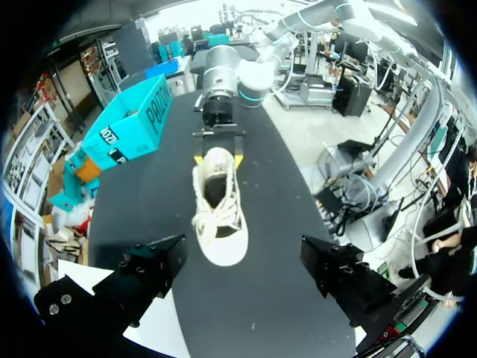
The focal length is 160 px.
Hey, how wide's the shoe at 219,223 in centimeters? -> About 7.6 centimeters
